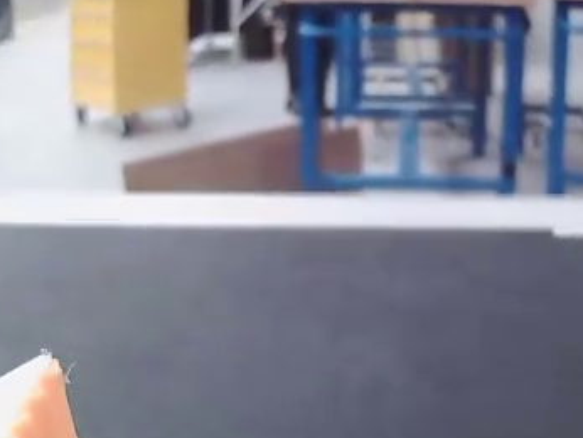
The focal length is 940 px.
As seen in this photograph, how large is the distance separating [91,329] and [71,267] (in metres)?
0.169

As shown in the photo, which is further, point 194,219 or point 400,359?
point 194,219

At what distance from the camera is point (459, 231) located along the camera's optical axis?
987 mm

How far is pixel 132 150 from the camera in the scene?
490.4 cm

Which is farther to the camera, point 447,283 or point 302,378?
point 447,283

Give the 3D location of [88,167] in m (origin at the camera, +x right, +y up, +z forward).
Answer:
(-1.042, 0.263, 4.605)

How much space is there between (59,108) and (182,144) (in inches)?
61.47

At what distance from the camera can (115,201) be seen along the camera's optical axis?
44.94 inches

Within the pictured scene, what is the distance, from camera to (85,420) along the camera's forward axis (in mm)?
606

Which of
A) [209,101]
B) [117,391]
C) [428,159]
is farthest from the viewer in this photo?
[209,101]

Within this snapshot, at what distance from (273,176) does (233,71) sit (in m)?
4.146

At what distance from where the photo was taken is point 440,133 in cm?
529.7

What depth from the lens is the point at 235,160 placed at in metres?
3.518

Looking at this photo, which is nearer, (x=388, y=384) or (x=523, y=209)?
(x=388, y=384)

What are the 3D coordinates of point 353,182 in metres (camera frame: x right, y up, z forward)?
(0.230, 0.135, 3.482)

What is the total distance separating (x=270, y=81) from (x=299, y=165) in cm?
350.2

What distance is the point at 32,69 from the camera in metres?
7.800

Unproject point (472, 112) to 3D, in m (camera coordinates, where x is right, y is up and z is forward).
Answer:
(0.953, 0.570, 4.844)

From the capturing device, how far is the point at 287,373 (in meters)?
0.677

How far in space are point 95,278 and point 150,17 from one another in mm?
4557

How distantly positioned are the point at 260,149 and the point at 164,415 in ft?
9.805

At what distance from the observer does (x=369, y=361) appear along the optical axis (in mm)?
694

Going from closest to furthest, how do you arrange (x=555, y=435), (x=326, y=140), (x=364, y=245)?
(x=555, y=435) → (x=364, y=245) → (x=326, y=140)
